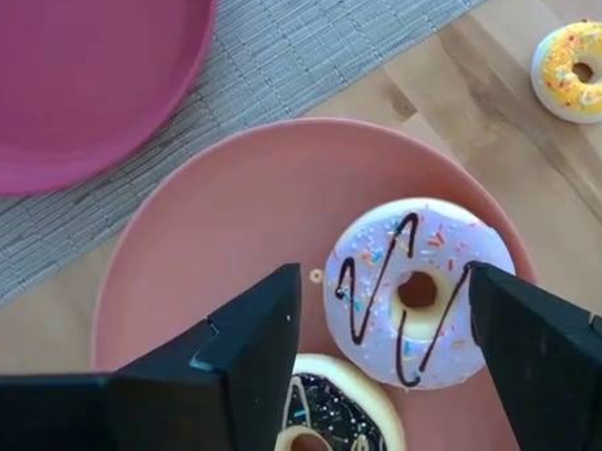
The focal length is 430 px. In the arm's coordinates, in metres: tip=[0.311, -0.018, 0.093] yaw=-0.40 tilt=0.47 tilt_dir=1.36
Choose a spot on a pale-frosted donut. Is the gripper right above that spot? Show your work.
Pale-frosted donut: at (409, 295)
Going straight down, the gripper lands at: (398, 278)
Offset right in the image ≈ 0.005 m
Offset up in the image ≈ -0.008 m
Image right, in the arm's axes = (cos(yaw), sin(yaw)) = (cos(-0.40), sin(-0.40)) = (0.921, -0.389)
Image up, in the arm's axes = (-sin(yaw), cos(yaw)) = (0.389, 0.921)
Move = offset right * image right + offset up * image up = 0.005 * (0.921, -0.389) + (-0.008) * (0.389, 0.921) = (0.001, -0.009) m
Target = tip + move = (0.311, -0.018) + (0.001, -0.009) = (0.312, -0.027) m
Distance to move = sqrt(0.001^2 + (-0.009)^2) = 0.009 m
Lined up (within 0.02 m)? 0.009 < 0.02, so yes
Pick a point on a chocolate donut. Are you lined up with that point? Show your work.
Chocolate donut: at (319, 426)
Going straight down, the gripper lands at: (398, 278)
Offset right in the image ≈ -0.032 m
Offset up in the image ≈ -0.060 m
Image right, in the arm's axes = (cos(yaw), sin(yaw)) = (cos(-0.40), sin(-0.40)) = (0.921, -0.389)
Image up, in the arm's axes = (-sin(yaw), cos(yaw)) = (0.389, 0.921)
Move = offset right * image right + offset up * image up = -0.032 * (0.921, -0.389) + (-0.060) * (0.389, 0.921) = (-0.053, -0.043) m
Target = tip + move = (0.311, -0.018) + (-0.053, -0.043) = (0.258, -0.061) m
Distance to move = sqrt((-0.053)^2 + (-0.043)^2) = 0.068 m
Lined up (within 0.02 m)? 0.068 >= 0.02, so no
